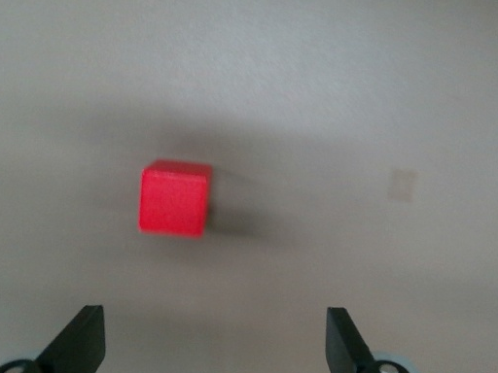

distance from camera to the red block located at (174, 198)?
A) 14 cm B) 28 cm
B)
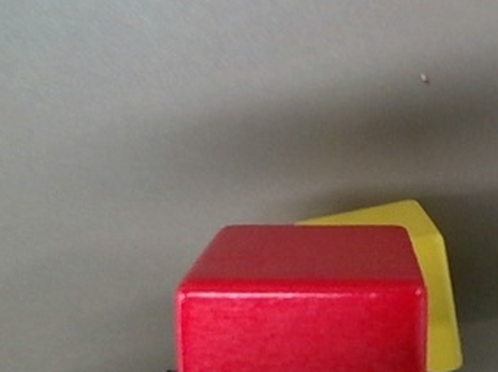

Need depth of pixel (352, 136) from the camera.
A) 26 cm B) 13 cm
A)
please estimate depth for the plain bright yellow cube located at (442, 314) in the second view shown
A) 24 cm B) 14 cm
A)
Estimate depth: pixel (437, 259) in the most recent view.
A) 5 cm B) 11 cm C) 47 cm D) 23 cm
D)
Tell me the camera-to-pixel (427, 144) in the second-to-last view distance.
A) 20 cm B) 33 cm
B)
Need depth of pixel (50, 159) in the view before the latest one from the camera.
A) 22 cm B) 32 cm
B)
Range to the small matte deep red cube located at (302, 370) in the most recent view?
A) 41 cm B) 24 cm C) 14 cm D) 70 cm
C)
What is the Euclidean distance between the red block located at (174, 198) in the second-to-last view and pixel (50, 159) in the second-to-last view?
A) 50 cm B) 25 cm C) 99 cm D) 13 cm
D)
